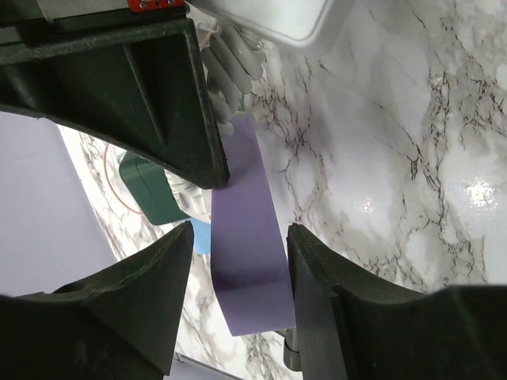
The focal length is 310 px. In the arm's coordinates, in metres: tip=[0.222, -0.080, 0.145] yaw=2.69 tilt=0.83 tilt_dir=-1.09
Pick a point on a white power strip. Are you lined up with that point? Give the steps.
White power strip: at (303, 25)
Spot straight below the gripper: (242, 232)
Gap right in the picture ≈ 0.011 m
Gap up in the picture ≈ 0.089 m
Picture right, in the arm's axes = (cos(yaw), sin(yaw)) = (cos(2.69), sin(2.69)) = (-0.900, 0.436)
Picture up, in the arm's axes = (-sin(yaw), cos(yaw)) = (-0.436, -0.900)
Move = gap right × picture right + gap up × picture up = 0.011 × (-0.900, 0.436) + 0.089 × (-0.436, -0.900) = (-0.049, -0.075) m
Goal = tip + move = (0.222, -0.080) + (-0.049, -0.075) = (0.173, -0.155) m
Length of the move = √((-0.049)² + (-0.075)²) = 0.090 m
Lined up (within 0.02 m)? 0.090 ≥ 0.02, so no
